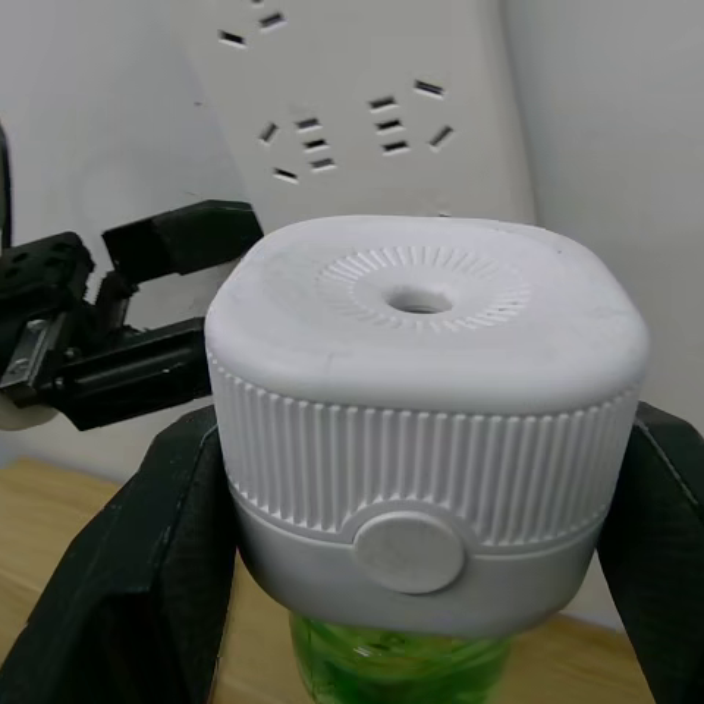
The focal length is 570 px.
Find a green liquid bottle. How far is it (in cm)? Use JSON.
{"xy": [393, 663], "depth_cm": 8.5}
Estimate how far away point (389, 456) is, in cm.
6.2
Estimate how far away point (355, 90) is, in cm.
15.2
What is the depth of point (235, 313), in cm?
6.9
